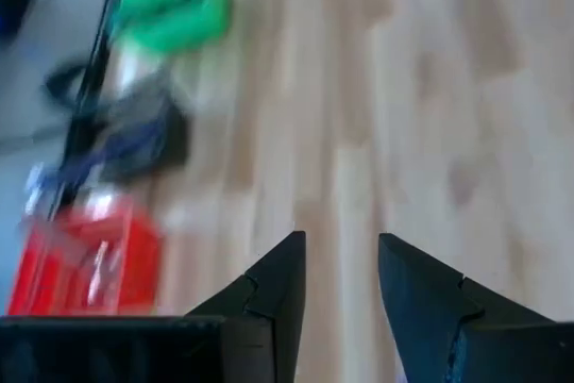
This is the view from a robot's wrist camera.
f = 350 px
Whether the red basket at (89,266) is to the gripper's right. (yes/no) no
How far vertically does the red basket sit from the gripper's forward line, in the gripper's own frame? 14.0 centimeters down
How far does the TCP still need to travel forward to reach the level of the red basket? about 21.8 centimeters
